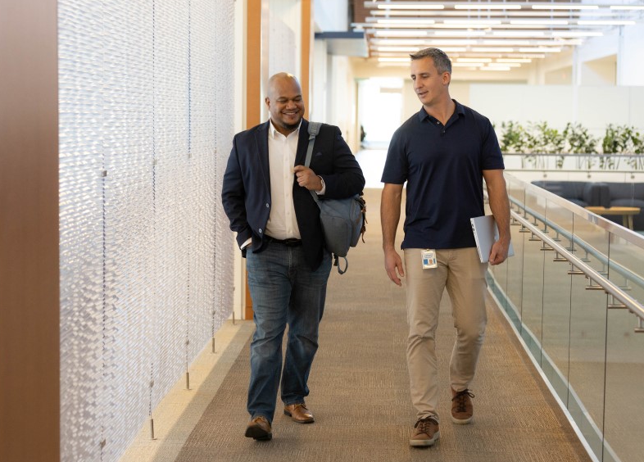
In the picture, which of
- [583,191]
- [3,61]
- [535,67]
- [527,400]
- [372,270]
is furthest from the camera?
[535,67]

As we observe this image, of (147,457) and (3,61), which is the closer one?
(3,61)

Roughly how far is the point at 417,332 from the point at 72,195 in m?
1.84

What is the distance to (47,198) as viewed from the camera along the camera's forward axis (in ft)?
7.88

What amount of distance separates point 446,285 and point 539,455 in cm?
87

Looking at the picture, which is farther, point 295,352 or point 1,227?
point 295,352

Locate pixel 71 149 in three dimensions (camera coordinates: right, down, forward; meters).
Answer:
(-0.79, -0.26, 2.83)

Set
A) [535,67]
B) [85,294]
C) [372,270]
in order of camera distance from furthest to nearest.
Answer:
1. [535,67]
2. [372,270]
3. [85,294]

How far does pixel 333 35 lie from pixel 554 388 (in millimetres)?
14693

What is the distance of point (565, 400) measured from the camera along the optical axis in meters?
4.41

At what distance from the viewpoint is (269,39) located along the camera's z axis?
7480 millimetres

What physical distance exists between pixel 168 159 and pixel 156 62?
51 centimetres

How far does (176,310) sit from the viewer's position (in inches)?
180

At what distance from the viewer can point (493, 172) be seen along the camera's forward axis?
160 inches

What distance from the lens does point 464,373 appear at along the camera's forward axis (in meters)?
4.36

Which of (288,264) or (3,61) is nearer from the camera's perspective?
(3,61)

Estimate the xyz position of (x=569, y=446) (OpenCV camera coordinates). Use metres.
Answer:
(1.14, 0.99, 4.13)

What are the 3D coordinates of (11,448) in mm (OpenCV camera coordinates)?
(-768, 539, 2223)

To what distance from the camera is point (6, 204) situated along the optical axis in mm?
2131

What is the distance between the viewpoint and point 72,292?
2.85m

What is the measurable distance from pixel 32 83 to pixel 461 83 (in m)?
44.1

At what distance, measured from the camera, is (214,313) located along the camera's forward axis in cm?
581

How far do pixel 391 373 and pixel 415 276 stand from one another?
1.53 meters
